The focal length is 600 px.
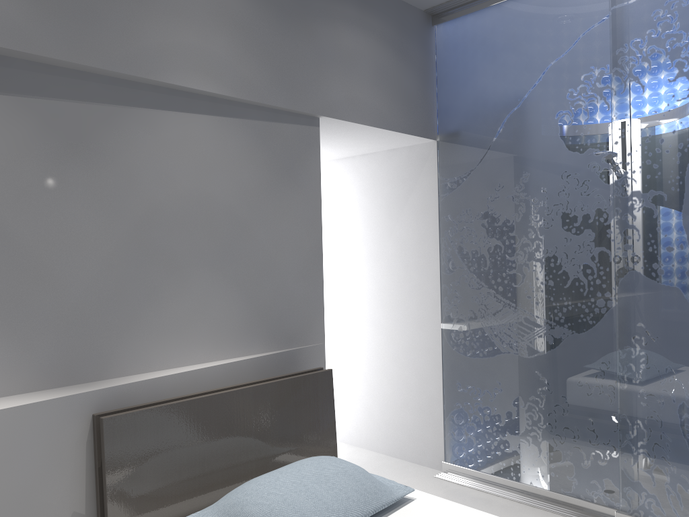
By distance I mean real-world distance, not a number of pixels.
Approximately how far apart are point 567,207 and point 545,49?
823 millimetres

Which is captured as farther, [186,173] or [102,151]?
[186,173]

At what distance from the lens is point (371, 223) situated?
3.98 meters

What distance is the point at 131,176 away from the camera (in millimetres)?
2228

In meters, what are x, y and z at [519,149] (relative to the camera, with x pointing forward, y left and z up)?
(3.19, -0.93, 0.58)

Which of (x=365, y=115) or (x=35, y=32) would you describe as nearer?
(x=35, y=32)

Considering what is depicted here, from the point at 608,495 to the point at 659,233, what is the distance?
50.5 inches

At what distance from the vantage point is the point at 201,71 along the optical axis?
7.82 feet

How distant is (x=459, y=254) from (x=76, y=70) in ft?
7.25

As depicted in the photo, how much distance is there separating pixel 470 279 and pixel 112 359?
6.62 ft

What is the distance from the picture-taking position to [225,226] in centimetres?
252

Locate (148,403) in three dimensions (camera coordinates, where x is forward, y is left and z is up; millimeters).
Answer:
(2098, 689, -510)

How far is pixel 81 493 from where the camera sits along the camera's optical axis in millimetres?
1943

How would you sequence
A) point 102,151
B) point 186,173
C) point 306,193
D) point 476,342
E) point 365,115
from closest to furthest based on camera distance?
point 102,151, point 186,173, point 306,193, point 365,115, point 476,342

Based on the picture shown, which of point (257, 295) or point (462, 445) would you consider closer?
point (257, 295)

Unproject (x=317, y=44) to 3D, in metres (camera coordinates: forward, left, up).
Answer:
(2.87, 0.13, 1.03)

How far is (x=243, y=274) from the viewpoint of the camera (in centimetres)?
258

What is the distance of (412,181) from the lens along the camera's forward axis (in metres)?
3.73

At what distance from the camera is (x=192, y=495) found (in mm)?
2127

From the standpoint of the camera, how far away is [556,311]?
3059 millimetres

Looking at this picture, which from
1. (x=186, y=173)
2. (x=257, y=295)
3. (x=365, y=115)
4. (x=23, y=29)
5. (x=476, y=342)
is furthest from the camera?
(x=476, y=342)

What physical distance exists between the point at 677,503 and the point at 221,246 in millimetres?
2306

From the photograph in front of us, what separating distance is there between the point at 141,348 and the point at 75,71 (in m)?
1.02
